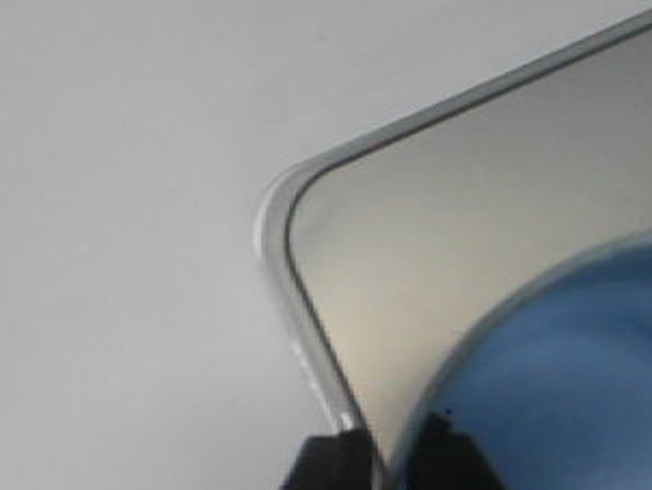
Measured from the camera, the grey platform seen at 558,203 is 26.2cm away.
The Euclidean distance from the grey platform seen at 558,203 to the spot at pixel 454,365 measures 9.5cm.
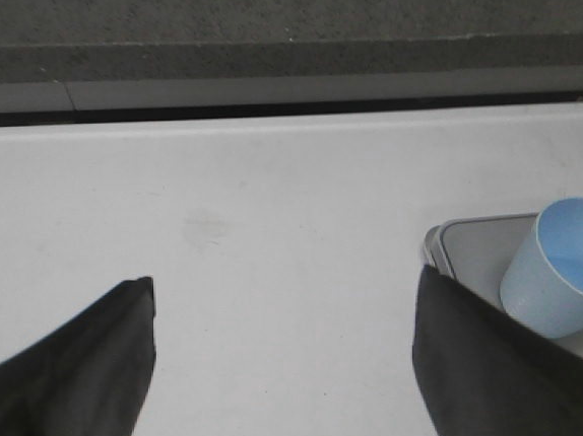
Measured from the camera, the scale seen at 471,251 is 39.8cm away.
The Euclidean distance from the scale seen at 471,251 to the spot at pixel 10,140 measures 42.8cm.
